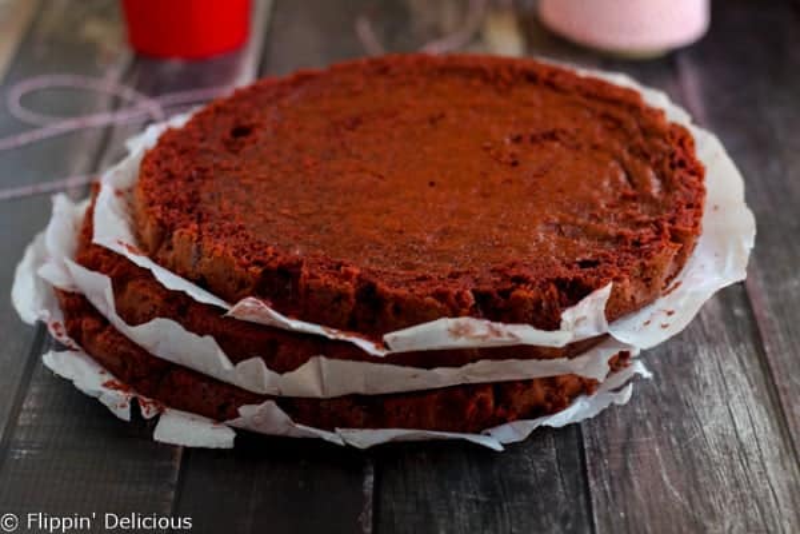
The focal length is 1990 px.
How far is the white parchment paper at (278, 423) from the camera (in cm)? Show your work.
Edges: (41, 362), (648, 373)
Physical size ≈ 23.8 cm
Size in the image = √((648 − 41)² + (373 − 362)²) = 607 px
Distance from the camera = focal length × physical size ÷ size in the image = 1990 × 23.8 ÷ 607 = 78.0 cm
